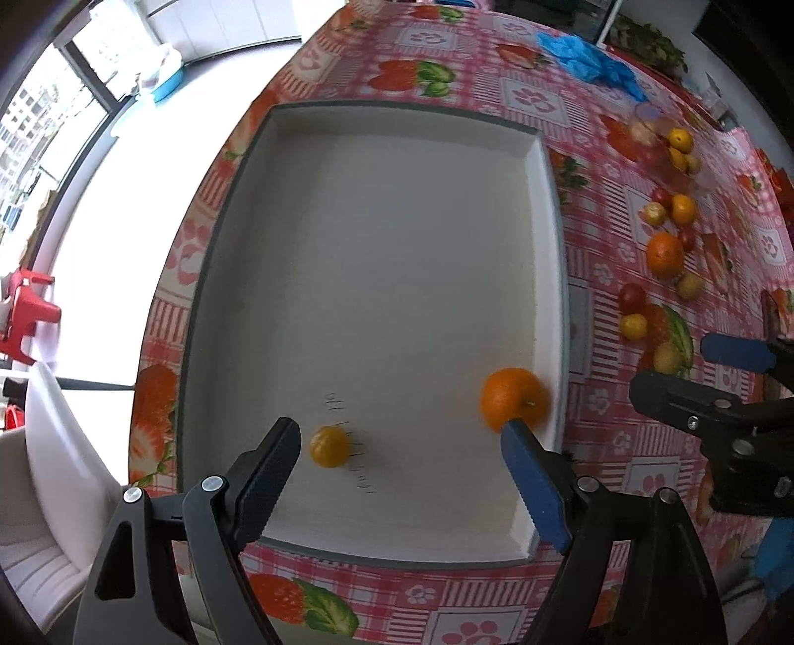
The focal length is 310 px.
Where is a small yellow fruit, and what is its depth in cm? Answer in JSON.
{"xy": [329, 446], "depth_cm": 15.4}
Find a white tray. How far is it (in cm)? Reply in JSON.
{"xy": [384, 254], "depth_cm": 19.2}
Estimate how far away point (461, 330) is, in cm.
18.5
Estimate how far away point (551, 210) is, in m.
0.172
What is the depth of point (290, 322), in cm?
18.3
